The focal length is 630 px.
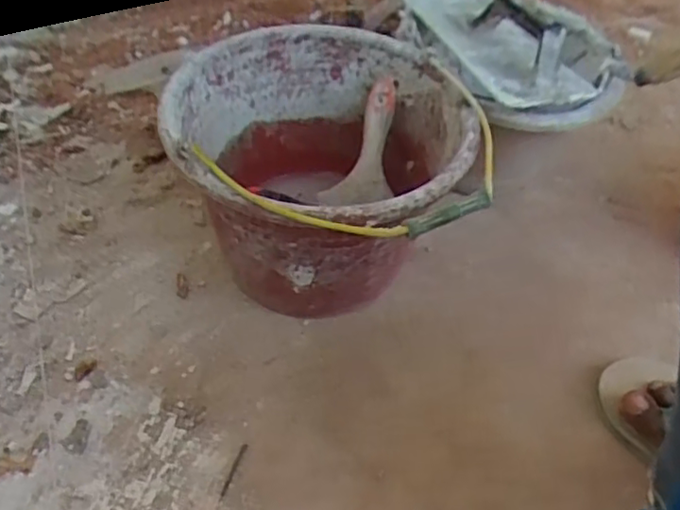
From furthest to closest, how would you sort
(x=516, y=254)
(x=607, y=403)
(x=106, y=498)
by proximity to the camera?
1. (x=516, y=254)
2. (x=607, y=403)
3. (x=106, y=498)

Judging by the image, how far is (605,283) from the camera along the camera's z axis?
69.2 centimetres

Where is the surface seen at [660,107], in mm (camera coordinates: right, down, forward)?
(460, -212, 907)

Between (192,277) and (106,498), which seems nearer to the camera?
(106,498)

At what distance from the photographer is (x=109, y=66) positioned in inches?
39.18

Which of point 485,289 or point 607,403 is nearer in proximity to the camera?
point 607,403

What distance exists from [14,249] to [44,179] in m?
0.126

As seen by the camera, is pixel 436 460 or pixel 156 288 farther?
pixel 156 288

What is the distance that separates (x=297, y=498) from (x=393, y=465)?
8.6cm

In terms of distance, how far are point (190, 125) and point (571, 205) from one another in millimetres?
465

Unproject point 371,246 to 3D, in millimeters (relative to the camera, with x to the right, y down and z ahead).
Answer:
(27, -7, 549)

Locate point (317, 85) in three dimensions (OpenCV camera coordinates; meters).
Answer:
(-0.024, -0.187, 0.698)

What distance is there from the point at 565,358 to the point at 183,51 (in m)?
0.761

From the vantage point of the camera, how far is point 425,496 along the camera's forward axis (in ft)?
1.733

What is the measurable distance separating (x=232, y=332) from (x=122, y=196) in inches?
10.29

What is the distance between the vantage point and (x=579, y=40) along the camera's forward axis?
2.242 ft

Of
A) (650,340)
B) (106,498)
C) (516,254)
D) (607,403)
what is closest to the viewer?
(106,498)

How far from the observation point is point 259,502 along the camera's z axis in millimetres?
515

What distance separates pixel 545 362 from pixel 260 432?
285 millimetres

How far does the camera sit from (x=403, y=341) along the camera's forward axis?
631 mm

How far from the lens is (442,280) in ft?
2.242

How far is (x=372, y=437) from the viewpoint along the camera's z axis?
22.11 inches

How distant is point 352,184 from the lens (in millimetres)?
670
